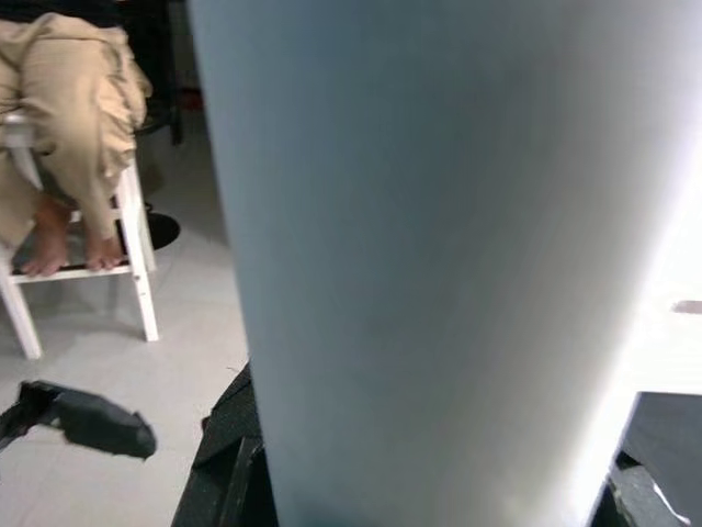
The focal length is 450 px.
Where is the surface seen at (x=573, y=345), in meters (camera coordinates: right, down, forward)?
(0.025, 0.010, 0.051)

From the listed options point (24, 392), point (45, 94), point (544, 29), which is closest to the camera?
point (544, 29)

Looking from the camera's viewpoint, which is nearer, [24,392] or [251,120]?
[251,120]

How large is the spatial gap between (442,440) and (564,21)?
0.05 m

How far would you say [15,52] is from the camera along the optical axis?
38.60 inches

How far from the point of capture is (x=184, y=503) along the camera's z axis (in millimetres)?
61

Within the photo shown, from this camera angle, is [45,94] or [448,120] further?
[45,94]

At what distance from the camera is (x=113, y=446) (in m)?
0.23

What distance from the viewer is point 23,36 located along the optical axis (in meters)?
0.98

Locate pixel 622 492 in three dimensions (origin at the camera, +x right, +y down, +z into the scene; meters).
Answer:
(0.039, 0.034, 0.064)

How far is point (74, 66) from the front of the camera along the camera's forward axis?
96.6cm

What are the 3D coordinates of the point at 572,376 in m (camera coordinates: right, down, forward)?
(0.026, 0.014, 0.053)

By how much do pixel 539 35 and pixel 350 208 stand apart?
0.03 metres

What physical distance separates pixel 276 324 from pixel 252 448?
0.02 meters

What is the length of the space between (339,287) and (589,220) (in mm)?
28

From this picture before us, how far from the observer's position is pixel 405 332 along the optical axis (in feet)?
0.17

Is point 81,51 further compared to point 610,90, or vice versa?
point 81,51

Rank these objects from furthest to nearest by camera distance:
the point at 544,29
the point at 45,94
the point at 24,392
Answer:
the point at 45,94 > the point at 24,392 > the point at 544,29

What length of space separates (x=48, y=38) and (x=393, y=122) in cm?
126.9

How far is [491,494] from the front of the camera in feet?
0.20

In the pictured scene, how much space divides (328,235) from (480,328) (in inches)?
0.80

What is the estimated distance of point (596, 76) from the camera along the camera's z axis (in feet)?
0.14

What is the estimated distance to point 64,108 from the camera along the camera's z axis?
0.92 m
